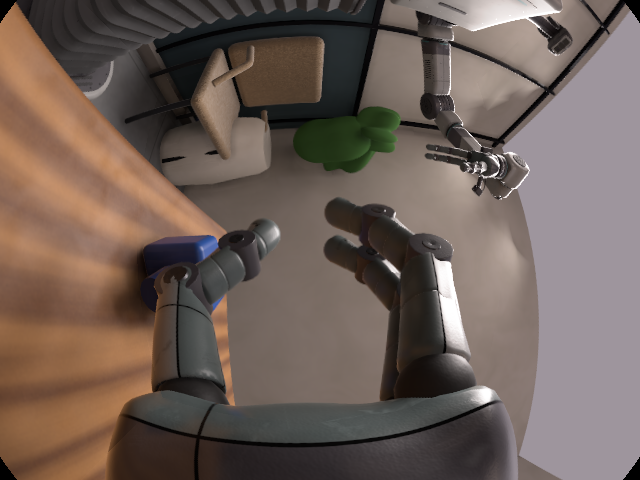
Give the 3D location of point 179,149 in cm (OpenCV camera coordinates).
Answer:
(-81.6, -52.6, 111.3)

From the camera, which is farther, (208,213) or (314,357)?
(208,213)

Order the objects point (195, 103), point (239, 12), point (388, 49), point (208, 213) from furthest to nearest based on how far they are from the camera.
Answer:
point (208, 213)
point (388, 49)
point (195, 103)
point (239, 12)

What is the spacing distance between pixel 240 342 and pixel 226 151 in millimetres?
1088

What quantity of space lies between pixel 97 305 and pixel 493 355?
2008mm

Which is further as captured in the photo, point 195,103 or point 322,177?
point 322,177

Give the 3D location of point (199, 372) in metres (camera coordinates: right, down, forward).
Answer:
(-0.031, 0.034, 0.047)

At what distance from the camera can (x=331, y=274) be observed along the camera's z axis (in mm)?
1364

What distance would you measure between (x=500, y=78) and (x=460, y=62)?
0.366 m

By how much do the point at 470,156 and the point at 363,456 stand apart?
23.82 inches

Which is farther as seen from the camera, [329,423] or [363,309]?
[363,309]

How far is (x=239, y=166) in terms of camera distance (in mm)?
1239

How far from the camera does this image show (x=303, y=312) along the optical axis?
4.276 feet

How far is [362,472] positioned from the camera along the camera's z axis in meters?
0.018

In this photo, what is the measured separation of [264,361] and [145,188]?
1337mm

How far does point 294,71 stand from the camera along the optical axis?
3.368ft

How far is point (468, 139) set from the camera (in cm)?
57.4

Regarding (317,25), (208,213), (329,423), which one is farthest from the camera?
(208,213)

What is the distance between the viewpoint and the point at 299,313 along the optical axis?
4.268 feet

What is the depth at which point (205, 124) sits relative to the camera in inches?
34.04

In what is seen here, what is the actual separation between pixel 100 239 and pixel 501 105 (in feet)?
7.071

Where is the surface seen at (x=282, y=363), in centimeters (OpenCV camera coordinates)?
(-22.0, 72.3, 122.2)

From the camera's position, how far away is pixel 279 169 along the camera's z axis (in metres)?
1.522
